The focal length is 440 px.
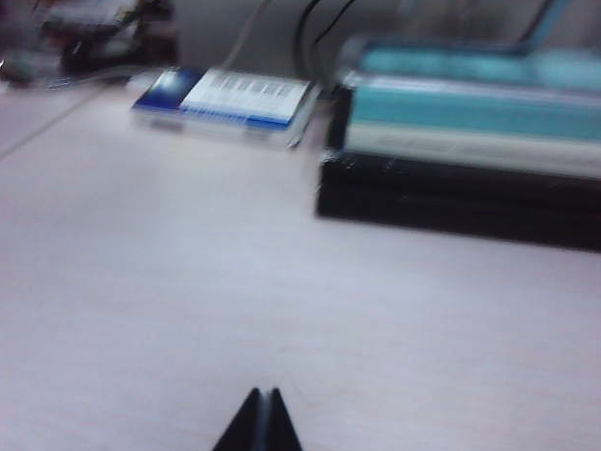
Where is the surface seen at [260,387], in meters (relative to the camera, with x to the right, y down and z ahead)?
(-0.022, 0.088, 0.244)

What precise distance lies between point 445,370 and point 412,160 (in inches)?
6.86

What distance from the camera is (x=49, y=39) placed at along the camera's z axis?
62.6 cm

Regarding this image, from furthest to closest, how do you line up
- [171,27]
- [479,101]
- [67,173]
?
[171,27] → [67,173] → [479,101]

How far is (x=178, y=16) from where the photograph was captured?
56.7 centimetres

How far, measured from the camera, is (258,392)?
230 mm

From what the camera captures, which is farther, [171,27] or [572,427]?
[171,27]

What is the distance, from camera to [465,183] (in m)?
0.351

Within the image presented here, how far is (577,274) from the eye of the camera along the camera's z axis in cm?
33.0

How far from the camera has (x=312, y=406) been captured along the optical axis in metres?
0.235

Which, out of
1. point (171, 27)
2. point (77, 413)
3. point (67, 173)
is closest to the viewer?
point (77, 413)

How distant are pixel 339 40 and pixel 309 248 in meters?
0.307

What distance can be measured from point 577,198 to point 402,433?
0.770 feet

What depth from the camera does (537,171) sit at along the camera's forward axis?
0.352 m

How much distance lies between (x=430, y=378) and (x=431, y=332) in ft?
0.113

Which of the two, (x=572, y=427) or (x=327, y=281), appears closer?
(x=572, y=427)

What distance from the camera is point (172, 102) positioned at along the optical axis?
1.682 feet

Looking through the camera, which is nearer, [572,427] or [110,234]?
[572,427]

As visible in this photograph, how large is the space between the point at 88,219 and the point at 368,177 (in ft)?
0.756

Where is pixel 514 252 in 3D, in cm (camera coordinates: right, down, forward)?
(16.8, 2.1, 34.8)

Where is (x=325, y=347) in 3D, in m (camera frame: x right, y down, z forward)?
(0.015, 0.073, 0.266)

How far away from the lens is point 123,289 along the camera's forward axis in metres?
0.300

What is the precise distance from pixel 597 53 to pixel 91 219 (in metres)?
0.529
